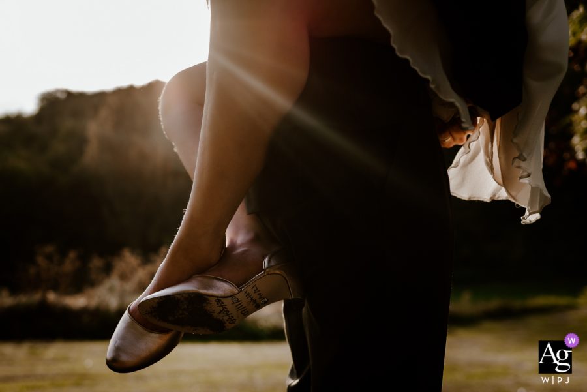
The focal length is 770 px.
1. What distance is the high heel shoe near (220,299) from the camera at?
108.2 centimeters
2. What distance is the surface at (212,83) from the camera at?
107.9 centimeters
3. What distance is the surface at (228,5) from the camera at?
106.2 centimeters
